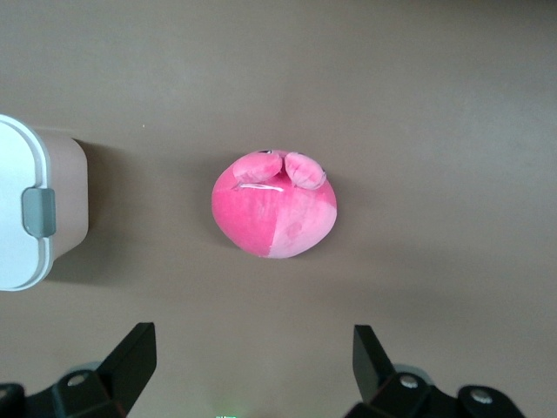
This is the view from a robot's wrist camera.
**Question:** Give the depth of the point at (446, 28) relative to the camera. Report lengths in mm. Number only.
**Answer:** 524

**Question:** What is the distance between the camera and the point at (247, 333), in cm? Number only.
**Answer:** 63.1

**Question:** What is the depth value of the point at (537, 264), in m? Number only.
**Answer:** 0.590

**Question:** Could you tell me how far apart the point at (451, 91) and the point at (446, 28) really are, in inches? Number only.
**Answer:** 3.8

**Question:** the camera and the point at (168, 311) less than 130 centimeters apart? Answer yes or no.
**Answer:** yes

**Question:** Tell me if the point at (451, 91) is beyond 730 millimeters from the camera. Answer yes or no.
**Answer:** no

